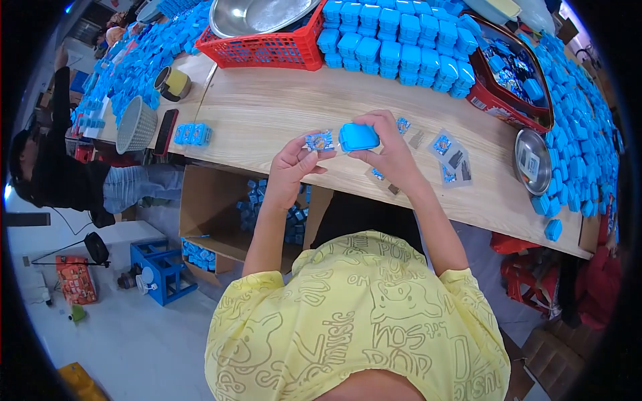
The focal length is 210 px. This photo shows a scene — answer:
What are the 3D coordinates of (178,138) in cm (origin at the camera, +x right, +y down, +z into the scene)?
(-41.6, -17.9, 47.7)

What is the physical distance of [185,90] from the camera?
0.511 m

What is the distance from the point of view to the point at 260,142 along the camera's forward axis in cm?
46.3

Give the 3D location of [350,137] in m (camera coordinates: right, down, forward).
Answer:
(0.045, -0.092, 0.294)

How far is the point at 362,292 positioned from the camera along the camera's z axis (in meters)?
0.264

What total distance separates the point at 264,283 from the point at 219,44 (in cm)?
60.3

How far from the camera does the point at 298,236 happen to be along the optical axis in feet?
3.510

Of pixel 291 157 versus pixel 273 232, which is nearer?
pixel 291 157

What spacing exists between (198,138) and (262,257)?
1.160 feet

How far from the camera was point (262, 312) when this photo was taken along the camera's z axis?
22.6 cm

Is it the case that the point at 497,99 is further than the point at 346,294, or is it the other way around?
the point at 497,99

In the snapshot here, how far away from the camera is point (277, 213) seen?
1.120 ft

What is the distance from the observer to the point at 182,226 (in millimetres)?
787

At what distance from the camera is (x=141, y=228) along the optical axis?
44.94 inches

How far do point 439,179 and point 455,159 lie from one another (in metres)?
0.064

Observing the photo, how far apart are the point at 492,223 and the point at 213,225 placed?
45.91 inches

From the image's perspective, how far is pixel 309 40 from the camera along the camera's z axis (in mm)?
345

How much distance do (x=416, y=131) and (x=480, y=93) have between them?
0.678ft

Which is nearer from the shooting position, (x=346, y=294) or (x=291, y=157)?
(x=346, y=294)

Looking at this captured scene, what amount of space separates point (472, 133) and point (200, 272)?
4.825ft

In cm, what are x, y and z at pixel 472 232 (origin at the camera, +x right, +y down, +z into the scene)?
(90.8, 19.9, 97.2)
